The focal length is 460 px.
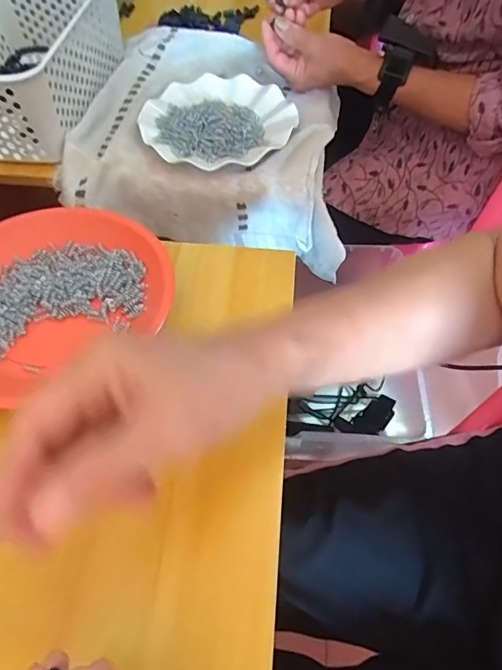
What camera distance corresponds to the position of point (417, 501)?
0.412 meters

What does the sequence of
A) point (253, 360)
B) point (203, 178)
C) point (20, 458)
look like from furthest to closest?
point (203, 178) > point (253, 360) > point (20, 458)

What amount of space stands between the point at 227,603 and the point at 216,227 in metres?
0.411

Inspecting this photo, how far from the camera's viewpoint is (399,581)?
0.394 meters

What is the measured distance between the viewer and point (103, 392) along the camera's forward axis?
199mm

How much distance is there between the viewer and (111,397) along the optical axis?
7.85 inches

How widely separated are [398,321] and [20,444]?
8.66 inches

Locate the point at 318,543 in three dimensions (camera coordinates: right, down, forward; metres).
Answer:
(0.060, 0.186, 0.412)

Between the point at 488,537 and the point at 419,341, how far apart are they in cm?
19.7

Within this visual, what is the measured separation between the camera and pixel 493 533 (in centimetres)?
38.3

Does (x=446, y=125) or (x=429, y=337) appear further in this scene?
(x=446, y=125)

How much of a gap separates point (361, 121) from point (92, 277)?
586mm

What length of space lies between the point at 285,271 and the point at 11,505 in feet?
0.953

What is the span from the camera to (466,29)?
0.553 m

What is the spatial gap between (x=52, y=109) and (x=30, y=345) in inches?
11.77

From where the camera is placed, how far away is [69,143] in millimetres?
525

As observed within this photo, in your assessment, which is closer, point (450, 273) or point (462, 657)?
point (450, 273)

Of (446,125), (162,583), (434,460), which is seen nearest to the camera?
(162,583)

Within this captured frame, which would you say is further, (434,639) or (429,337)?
(434,639)

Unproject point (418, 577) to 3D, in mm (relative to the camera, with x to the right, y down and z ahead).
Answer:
(142, 206, 392)

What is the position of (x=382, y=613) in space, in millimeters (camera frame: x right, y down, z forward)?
(111, 235, 391)

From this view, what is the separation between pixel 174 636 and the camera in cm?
25.8

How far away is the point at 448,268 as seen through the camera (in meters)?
0.310
